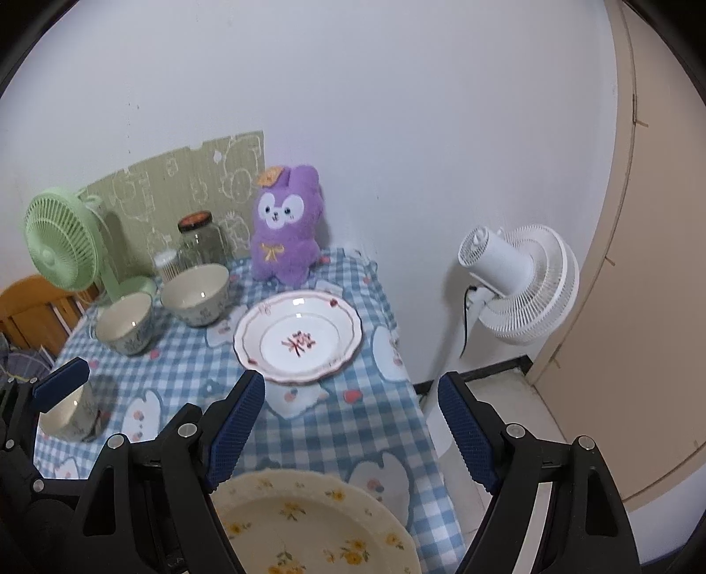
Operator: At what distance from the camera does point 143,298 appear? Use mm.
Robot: Roughly 375 millimeters from the viewpoint.
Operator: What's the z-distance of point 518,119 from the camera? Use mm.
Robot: Somewhere near 460 millimeters.
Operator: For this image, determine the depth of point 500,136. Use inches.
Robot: I'd estimate 19.2 inches.
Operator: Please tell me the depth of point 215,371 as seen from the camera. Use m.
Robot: The depth is 0.341 meters.
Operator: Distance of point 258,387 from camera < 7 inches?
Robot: Yep.
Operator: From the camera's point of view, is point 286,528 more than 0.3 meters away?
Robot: Nope.
